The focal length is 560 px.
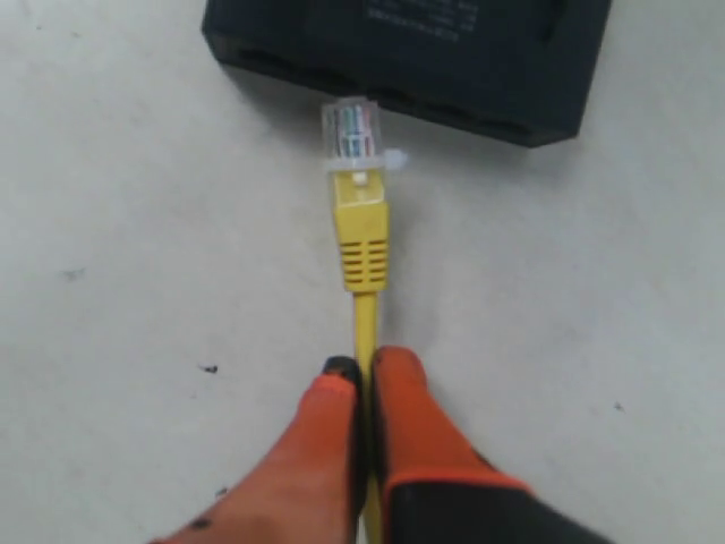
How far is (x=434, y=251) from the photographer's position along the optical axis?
0.14 metres

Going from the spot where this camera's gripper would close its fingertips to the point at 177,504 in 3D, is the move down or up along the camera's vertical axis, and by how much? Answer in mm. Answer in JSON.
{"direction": "down", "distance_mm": 29}

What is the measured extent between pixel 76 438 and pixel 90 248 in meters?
0.04

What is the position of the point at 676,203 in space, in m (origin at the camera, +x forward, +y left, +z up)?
(0.152, -0.085, 0.012)

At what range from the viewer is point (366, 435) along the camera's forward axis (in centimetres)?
11.0

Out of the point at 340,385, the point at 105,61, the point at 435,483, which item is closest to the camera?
the point at 435,483

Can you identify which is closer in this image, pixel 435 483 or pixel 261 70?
pixel 435 483

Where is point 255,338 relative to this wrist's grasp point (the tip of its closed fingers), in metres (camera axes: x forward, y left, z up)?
(0.019, 0.028, 0.011)

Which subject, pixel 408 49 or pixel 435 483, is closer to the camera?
pixel 435 483

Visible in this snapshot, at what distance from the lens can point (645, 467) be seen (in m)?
0.15

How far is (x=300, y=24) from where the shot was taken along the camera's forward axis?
0.11 meters

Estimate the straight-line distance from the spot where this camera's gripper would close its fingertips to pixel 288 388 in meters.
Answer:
0.03

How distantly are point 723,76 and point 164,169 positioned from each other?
148 millimetres

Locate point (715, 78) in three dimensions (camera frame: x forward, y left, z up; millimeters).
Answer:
(152, -95, 46)

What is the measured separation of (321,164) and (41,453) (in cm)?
9.6

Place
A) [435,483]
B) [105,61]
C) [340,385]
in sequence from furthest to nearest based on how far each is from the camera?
[105,61] → [340,385] → [435,483]

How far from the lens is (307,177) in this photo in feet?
0.45

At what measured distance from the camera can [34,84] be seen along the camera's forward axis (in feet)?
0.42

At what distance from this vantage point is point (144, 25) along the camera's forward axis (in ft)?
0.43

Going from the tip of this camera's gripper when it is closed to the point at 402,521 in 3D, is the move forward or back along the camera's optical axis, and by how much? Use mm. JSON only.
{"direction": "back", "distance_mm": 58}

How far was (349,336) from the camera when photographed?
142 mm

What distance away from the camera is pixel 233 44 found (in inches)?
4.60

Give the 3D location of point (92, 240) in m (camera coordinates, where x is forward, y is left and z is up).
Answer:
(0.132, 0.063, 0.002)

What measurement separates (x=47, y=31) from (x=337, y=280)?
0.09m

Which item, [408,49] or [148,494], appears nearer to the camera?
[408,49]

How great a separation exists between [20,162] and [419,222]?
0.10 meters
